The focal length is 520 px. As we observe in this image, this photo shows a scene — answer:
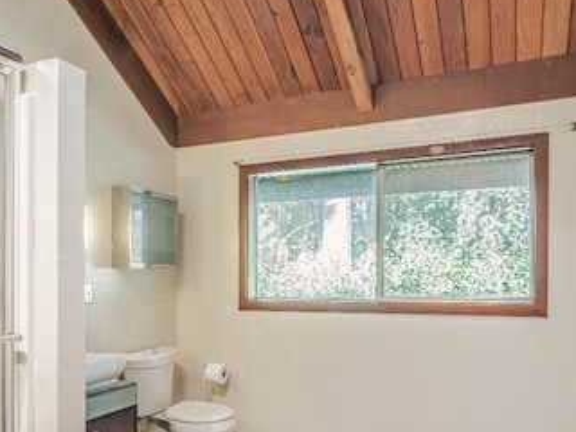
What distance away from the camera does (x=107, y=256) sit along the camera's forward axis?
3094mm

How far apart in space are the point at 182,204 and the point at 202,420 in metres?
1.59

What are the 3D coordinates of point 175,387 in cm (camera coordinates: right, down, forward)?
(-83, 127, 365)

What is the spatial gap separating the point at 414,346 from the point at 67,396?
2093 millimetres

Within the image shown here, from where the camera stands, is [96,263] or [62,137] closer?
[62,137]

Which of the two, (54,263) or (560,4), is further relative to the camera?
(560,4)

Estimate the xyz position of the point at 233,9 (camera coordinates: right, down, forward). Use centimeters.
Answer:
(-32, -116, 308)

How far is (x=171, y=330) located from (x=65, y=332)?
2.06 meters

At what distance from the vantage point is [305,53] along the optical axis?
3.26m

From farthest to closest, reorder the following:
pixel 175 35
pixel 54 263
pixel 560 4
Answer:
pixel 175 35 → pixel 560 4 → pixel 54 263

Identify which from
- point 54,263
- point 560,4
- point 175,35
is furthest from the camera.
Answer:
point 175,35

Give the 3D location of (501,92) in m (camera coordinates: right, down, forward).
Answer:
(1.20, -0.68, 3.07)

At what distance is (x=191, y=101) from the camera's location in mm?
3748

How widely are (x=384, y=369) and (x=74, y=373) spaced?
201 cm

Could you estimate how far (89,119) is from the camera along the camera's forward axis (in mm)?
3024

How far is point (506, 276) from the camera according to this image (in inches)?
119

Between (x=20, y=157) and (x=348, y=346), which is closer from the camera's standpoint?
(x=20, y=157)

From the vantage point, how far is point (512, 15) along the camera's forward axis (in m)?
2.85

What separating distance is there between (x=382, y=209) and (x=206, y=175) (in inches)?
51.0

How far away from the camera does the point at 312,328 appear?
335cm

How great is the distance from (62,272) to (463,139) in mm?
2374

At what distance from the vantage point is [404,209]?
10.8ft

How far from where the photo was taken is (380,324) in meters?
3.18
